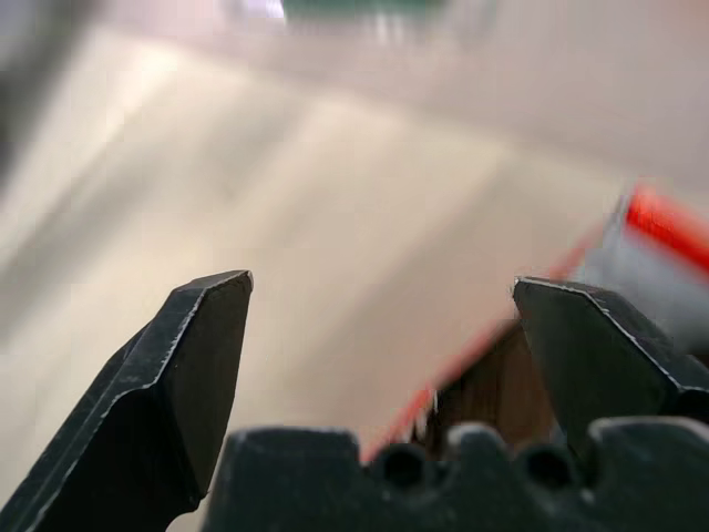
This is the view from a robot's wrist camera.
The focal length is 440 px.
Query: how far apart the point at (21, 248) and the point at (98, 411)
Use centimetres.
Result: The distance is about 39.4 cm.
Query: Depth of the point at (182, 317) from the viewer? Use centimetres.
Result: Maybe 6.8 cm.
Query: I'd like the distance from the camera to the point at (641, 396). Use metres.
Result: 0.062 m, roughly.
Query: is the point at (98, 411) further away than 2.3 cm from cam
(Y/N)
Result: Y.
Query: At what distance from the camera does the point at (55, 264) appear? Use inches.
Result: Its depth is about 13.7 in.
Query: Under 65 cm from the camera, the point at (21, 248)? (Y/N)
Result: Y.
